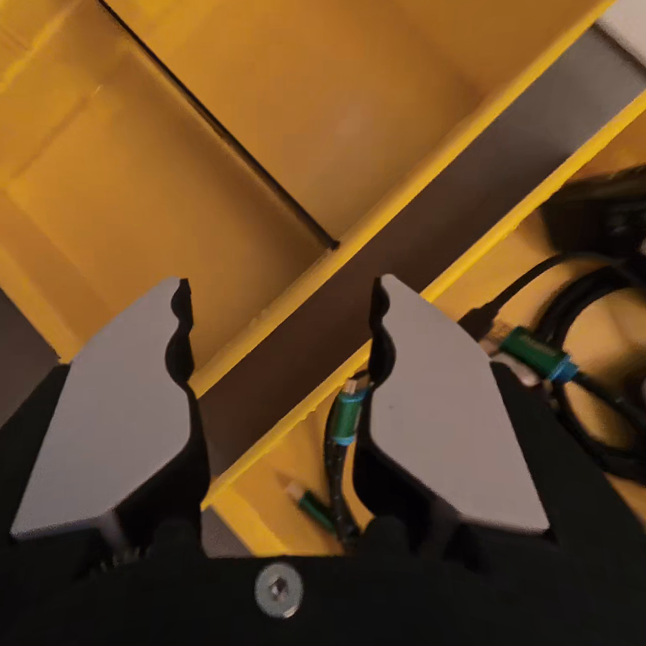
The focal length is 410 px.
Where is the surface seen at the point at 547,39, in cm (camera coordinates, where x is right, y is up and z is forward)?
(10.0, 13.0, 19.3)

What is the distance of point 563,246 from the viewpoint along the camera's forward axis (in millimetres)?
237

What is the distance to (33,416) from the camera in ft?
0.244

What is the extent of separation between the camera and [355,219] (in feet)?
0.835

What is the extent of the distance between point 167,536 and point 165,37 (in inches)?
11.75

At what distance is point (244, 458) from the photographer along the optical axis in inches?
7.11

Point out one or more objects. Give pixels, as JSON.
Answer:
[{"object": "green-tipped braided black HDMI cables", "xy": [347, 415]}]

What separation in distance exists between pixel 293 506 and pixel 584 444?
16.6cm

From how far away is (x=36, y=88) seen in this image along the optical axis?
0.220 meters

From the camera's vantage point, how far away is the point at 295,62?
249 millimetres

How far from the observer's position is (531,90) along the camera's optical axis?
0.247 metres

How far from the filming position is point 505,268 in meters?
0.253

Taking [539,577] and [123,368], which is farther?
[123,368]

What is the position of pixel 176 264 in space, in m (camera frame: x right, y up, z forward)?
(-0.098, 0.039, 0.259)

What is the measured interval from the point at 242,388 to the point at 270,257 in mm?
86
